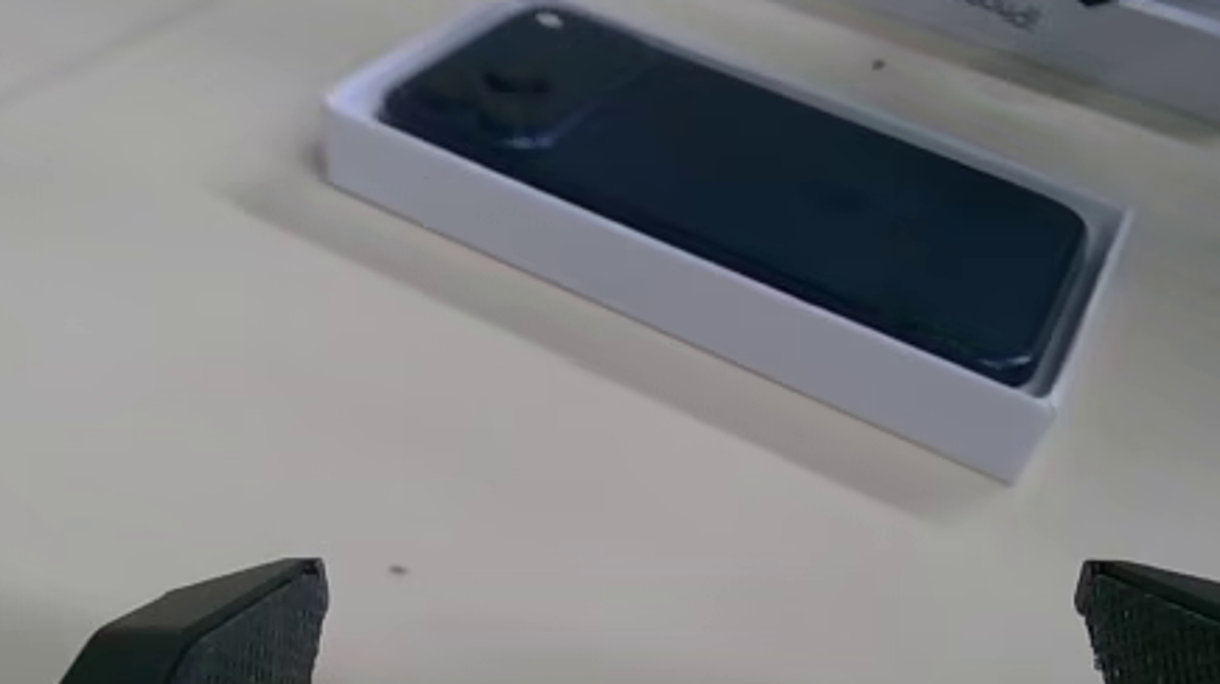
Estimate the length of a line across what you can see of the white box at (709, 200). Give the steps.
True span ≈ 16.8 cm
Endpoints: (374, 62), (1071, 350)
Span in the image = √((1071 - 374)² + (350 - 62)²) = 754 px
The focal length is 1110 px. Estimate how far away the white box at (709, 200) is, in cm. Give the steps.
Depth = focal length × true span / span in the image = 1110 × 16.8 / 754 = 24.7 cm
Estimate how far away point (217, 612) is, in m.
0.080
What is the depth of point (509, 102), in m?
0.251
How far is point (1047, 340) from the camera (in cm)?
22.3
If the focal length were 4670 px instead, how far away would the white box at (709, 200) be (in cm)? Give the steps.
Depth = focal length × true span / span in the image = 4670 × 16.8 / 754 = 104.1 cm
